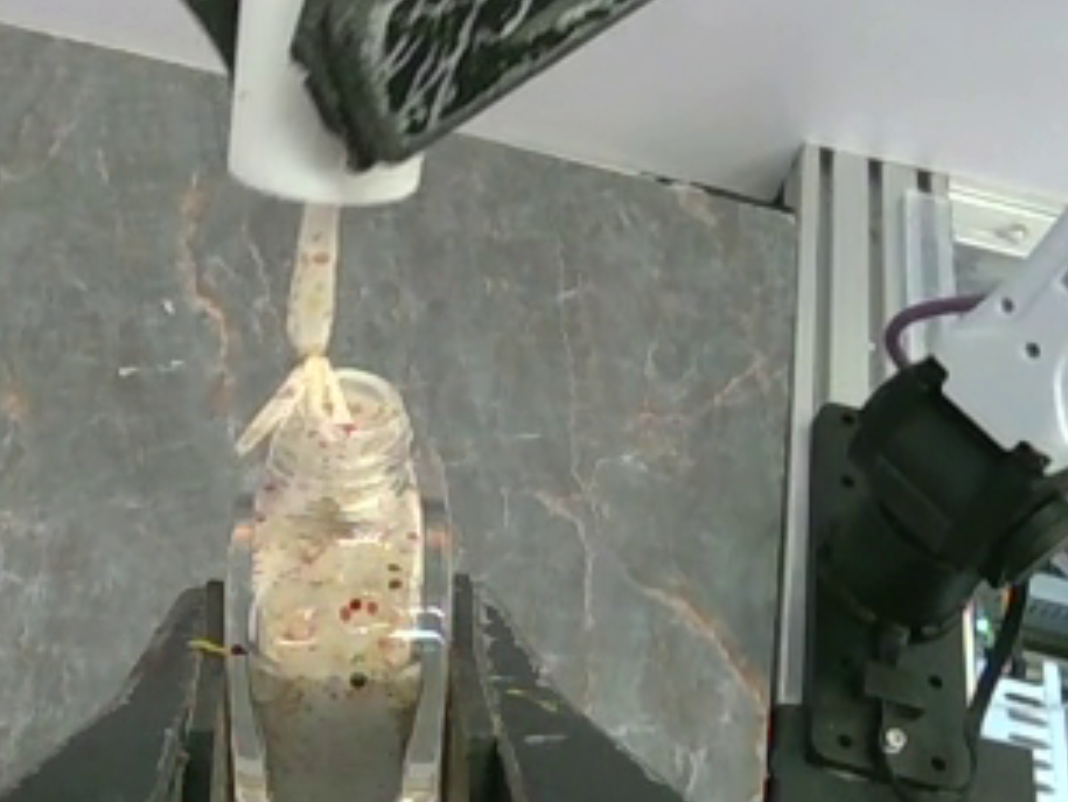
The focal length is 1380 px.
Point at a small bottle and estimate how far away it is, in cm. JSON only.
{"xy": [341, 530], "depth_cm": 12.2}
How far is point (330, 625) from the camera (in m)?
0.120
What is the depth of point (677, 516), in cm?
65.5
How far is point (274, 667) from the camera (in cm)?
12.1
